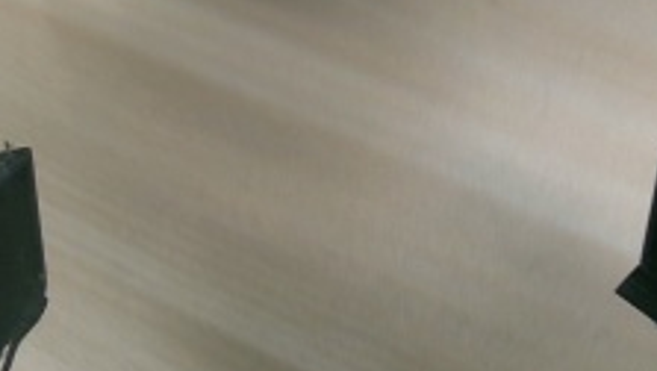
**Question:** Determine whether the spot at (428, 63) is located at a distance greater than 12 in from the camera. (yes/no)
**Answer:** No

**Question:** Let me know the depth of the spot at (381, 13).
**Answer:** 0.165 m from the camera.

